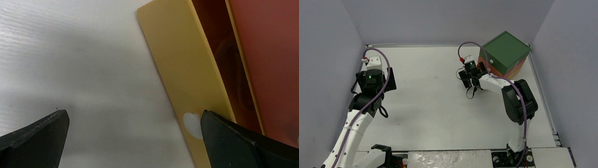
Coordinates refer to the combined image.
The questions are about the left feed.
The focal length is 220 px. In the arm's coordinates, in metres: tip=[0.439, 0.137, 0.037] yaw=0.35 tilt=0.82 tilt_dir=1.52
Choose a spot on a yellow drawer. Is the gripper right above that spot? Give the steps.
Yellow drawer: pixel (180, 62)
Going straight down, the gripper lands at: (117, 105)
Error right in the picture ~ 0.033 m
Error up in the picture ~ 0.034 m
Picture right, in the arm's axes = (cos(yaw), sin(yaw)) = (cos(0.35), sin(0.35)) = (0.939, 0.343)
Picture up, in the arm's axes = (-sin(yaw), cos(yaw)) = (-0.343, 0.939)
Move = error right * picture right + error up * picture up = 0.033 * (0.939, 0.343) + 0.034 * (-0.343, 0.939) = (0.019, 0.043) m
Goal = tip + move = (0.439, 0.137) + (0.019, 0.043) = (0.458, 0.180) m
Distance to move = sqrt(0.019**2 + 0.043**2) = 0.047 m
Lined up (within 0.02 m)? 0.047 >= 0.02, so no
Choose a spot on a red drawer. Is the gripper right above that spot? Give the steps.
Red drawer: pixel (276, 34)
Going straight down, the gripper lands at: (117, 105)
Error right in the picture ~ 0.045 m
Error up in the picture ~ 0.048 m
Picture right, in the arm's axes = (cos(yaw), sin(yaw)) = (cos(0.35), sin(0.35)) = (0.939, 0.343)
Picture up, in the arm's axes = (-sin(yaw), cos(yaw)) = (-0.343, 0.939)
Move = error right * picture right + error up * picture up = 0.045 * (0.939, 0.343) + 0.048 * (-0.343, 0.939) = (0.026, 0.061) m
Goal = tip + move = (0.439, 0.137) + (0.026, 0.061) = (0.465, 0.198) m
Distance to move = sqrt(0.026**2 + 0.061**2) = 0.066 m
Lined up (within 0.02 m)? 0.066 >= 0.02, so no
